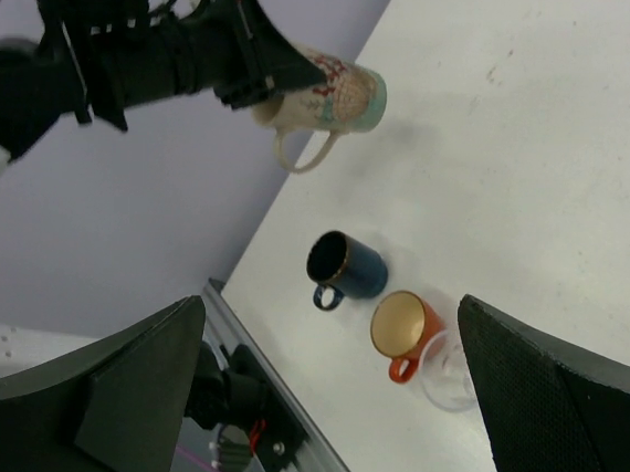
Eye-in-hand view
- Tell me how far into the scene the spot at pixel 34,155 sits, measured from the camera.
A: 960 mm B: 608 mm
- B
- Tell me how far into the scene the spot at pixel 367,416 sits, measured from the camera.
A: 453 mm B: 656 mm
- A
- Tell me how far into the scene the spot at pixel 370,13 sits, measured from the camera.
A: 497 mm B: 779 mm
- B
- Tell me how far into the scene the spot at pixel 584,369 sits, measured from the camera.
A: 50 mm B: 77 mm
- B
